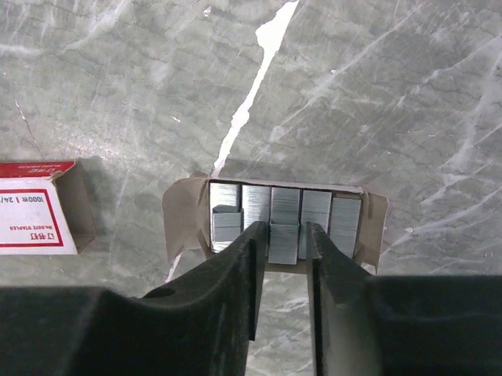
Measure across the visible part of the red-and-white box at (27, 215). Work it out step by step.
Actual span ≈ 4.1 cm
Edge pixels: (27, 162), (27, 254)
Span in pixels = 254 - 162 = 92 px
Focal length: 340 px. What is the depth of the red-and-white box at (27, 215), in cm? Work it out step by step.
Distance from the camera = focal length × actual span / span in pixels = 340 × 4.1 / 92 = 15.2 cm
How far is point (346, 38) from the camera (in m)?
0.132
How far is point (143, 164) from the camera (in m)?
0.152
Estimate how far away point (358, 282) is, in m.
0.078
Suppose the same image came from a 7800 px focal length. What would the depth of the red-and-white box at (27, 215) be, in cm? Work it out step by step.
Distance from the camera = focal length × actual span / span in pixels = 7800 × 4.1 / 92 = 347.6 cm
